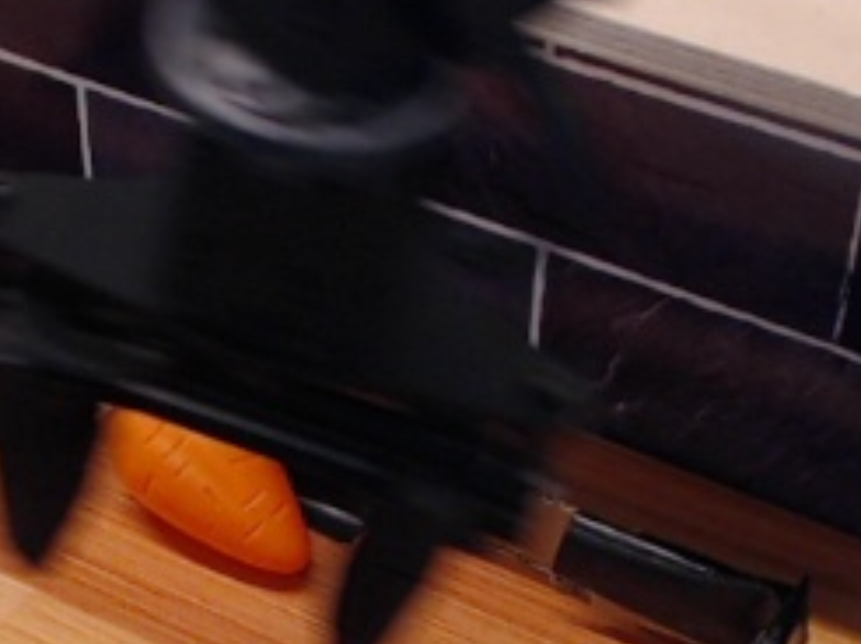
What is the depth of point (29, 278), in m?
0.33
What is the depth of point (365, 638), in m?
0.35
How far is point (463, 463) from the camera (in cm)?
32.1
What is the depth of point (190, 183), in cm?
29.1
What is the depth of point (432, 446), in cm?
32.2
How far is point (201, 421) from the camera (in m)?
0.34
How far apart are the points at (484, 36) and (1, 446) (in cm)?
10.9
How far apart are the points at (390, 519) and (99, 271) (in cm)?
5.7
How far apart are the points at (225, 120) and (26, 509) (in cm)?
9.8
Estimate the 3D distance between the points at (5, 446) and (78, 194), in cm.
4.2
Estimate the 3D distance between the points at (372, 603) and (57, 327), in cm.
6.6
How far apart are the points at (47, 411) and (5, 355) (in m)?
0.01
